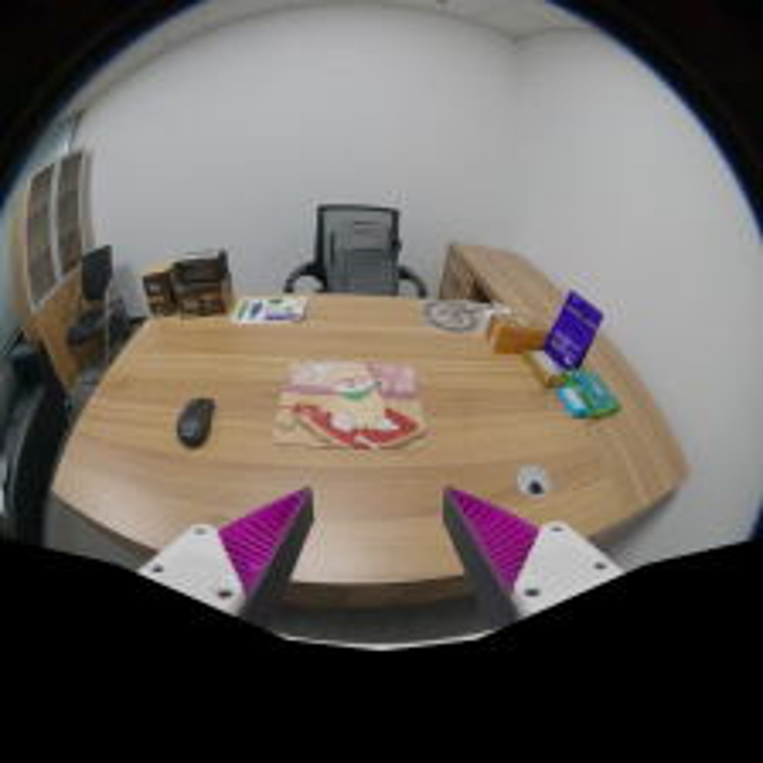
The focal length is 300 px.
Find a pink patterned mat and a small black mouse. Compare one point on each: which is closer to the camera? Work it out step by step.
Pink patterned mat: pixel (352, 413), depth ≈ 51.6 cm
Small black mouse: pixel (195, 420), depth ≈ 42.3 cm
Compare the depths: 42.3 < 51.6
Closer to the camera: small black mouse
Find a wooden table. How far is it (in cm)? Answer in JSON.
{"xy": [240, 478], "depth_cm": 39.5}
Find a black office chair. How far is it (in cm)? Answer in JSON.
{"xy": [355, 250], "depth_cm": 129.5}
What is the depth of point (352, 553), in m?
0.340
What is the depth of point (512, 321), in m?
0.689
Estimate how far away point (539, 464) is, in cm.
47.4
